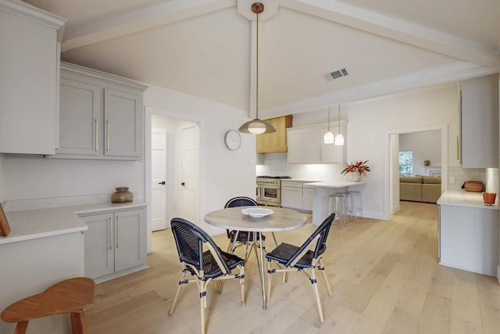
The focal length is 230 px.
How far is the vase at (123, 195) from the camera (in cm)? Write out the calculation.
Edge pixels: (111, 196), (133, 196)
Real size: about 27.6 cm
Size in pixels = 133 - 111 = 22 px
Depth = focal length * real size / size in pixels = 230 * 27.6 / 22 = 288.5 cm
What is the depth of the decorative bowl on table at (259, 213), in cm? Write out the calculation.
Edge pixels: (241, 212), (274, 212)
Real size: about 34.1 cm
Size in pixels = 274 - 241 = 33 px
Depth = focal length * real size / size in pixels = 230 * 34.1 / 33 = 237.7 cm
